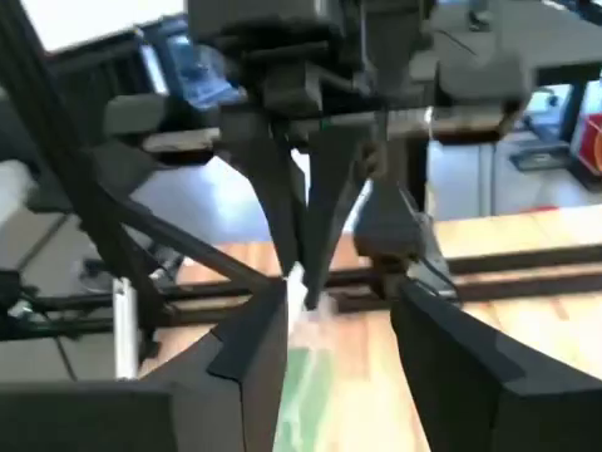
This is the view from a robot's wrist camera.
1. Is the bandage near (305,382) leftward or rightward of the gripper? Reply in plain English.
Pretty sure it's left.
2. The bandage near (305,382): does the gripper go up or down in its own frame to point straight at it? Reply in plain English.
Go down.
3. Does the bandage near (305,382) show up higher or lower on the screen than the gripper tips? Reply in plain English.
The bandage near (305,382) is lower in the image.
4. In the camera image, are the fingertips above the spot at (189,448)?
Yes.
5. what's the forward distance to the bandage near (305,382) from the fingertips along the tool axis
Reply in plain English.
The bandage near (305,382): 311 mm.
